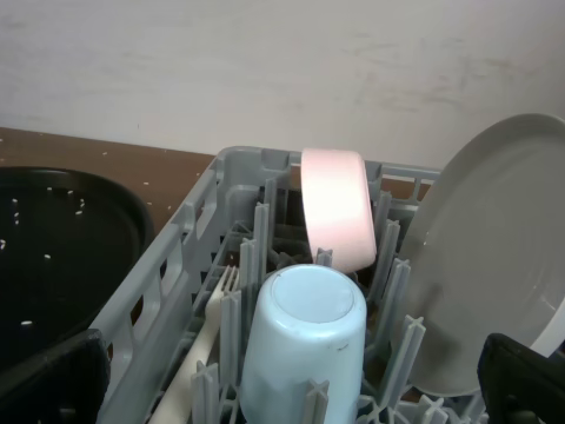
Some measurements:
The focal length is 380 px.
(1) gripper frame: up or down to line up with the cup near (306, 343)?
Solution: down
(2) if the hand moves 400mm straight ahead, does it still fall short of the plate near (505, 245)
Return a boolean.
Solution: False
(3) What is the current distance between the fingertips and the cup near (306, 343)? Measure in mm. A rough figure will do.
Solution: 93
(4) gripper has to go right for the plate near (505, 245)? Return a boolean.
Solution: True
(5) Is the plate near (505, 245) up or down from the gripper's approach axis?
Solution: down
